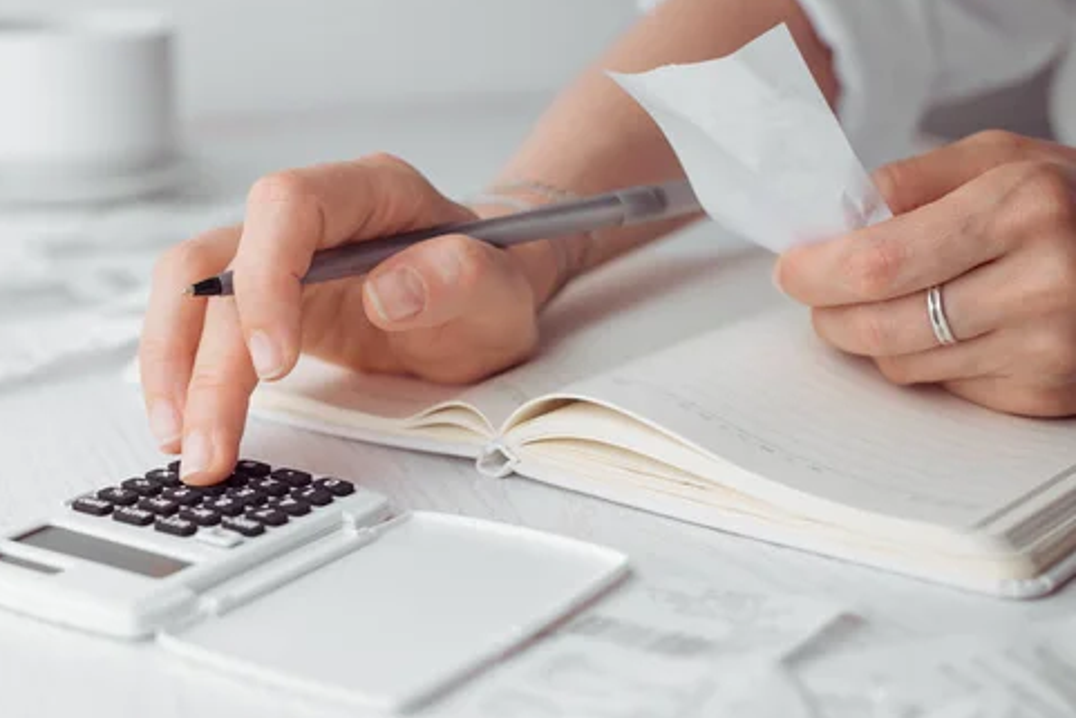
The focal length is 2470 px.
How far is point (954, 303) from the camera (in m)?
0.600
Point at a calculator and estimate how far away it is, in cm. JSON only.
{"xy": [289, 580], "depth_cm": 53.2}
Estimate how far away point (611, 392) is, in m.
0.583
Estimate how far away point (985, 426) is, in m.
0.600
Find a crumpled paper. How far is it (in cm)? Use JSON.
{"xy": [761, 144], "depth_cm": 58.8}
